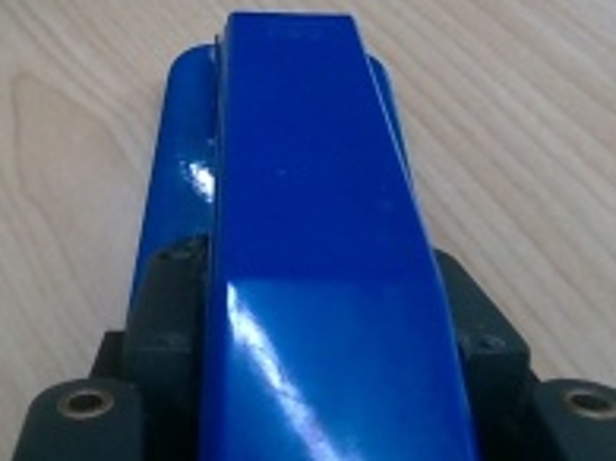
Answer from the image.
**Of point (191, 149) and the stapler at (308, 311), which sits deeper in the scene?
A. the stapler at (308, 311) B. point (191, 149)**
B

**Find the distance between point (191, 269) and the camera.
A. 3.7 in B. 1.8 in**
A

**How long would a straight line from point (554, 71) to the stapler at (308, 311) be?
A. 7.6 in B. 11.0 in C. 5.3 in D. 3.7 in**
C

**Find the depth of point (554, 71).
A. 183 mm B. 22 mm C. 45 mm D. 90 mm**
A

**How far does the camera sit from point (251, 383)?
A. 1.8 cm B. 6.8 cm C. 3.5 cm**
B

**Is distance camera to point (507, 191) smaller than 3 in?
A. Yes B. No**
B

